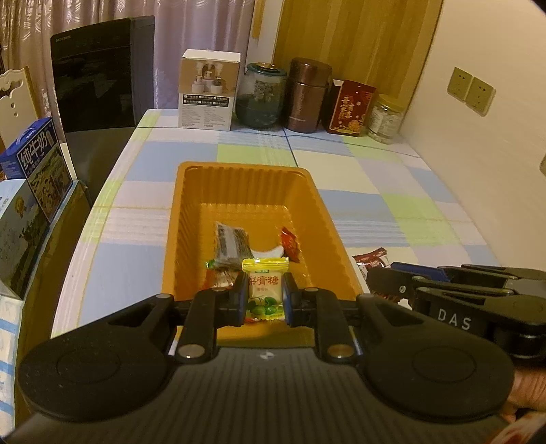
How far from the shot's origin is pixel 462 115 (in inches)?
20.49

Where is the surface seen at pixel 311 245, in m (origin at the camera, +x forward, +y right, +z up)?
(0.363, 0.066, -0.042)

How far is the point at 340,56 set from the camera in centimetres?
61.0

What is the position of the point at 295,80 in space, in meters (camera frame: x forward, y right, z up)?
(0.587, 0.076, 0.350)

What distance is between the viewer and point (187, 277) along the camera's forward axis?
0.932 feet

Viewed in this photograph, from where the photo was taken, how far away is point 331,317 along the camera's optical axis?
7.8cm

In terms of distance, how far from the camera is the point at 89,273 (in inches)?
11.06

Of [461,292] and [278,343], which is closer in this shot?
[461,292]

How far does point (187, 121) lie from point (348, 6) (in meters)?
0.549

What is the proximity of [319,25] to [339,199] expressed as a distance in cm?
48.7

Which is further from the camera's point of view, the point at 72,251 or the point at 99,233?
the point at 72,251

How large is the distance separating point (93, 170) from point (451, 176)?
1.237m

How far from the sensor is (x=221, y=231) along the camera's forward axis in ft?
1.131

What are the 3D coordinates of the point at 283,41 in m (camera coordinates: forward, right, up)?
(0.570, 0.047, 0.469)

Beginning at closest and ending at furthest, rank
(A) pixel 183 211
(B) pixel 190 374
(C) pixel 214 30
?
(B) pixel 190 374, (A) pixel 183 211, (C) pixel 214 30

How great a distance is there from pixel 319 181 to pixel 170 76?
1.305 meters

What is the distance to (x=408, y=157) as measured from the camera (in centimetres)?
69.5

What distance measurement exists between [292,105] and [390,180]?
12.48 inches

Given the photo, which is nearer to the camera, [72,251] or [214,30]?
[72,251]

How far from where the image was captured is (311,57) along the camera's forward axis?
0.608 m

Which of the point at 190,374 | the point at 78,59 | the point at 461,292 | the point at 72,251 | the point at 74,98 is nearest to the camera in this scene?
the point at 190,374

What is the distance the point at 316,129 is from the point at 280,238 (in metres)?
0.428

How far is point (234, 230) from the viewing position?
1.159 ft
